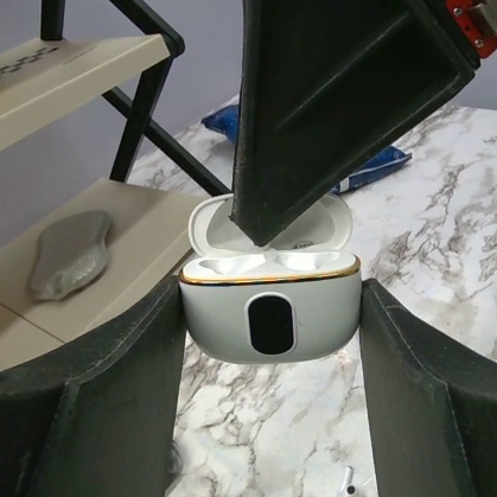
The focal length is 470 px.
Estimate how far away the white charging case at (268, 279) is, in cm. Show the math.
Actual span ≈ 5.2 cm
Edge pixels: (179, 279), (361, 279)
Apparent span = 361 - 179 = 182 px
Depth = focal length × actual span / apparent span = 470 × 5.2 / 182 = 13.4 cm
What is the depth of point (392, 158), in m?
0.592
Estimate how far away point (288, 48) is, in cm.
12.6
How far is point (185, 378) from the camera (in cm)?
41.5
